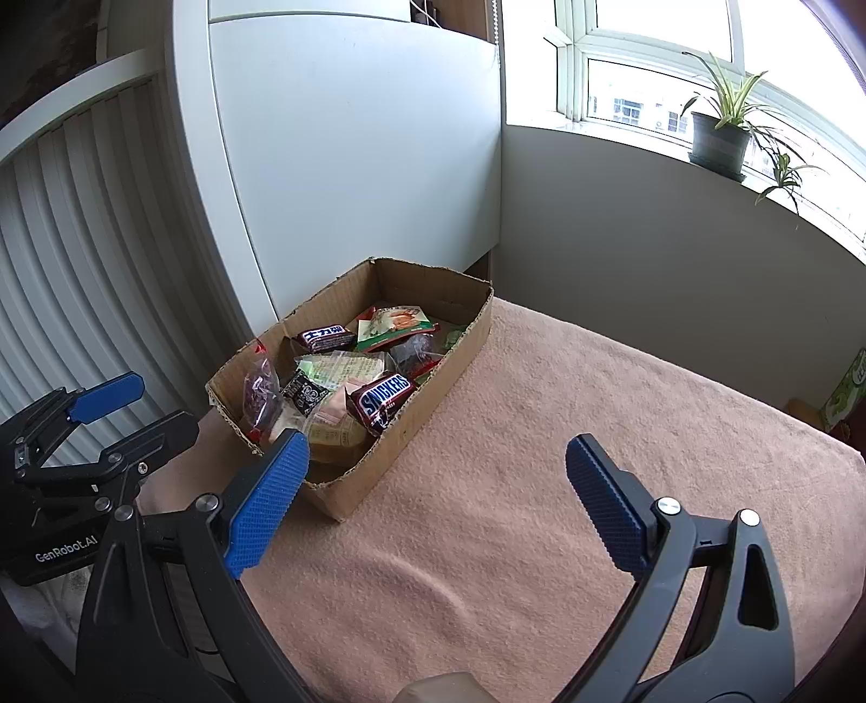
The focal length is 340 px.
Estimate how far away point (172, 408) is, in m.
0.380
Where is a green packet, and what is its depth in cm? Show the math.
Position in the image: (380, 325)
Edge pixels: (357, 333), (422, 312)
Size in the image = sqrt((422 - 357)^2 + (333 - 312)^2) = 68 px
Real size: about 7.3 cm
Distance = focal length * real size / size in the image = 340 * 7.3 / 68 = 36.5 cm
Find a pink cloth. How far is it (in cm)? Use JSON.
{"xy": [473, 559], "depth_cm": 19.2}
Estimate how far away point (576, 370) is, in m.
0.320
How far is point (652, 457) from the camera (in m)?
0.236
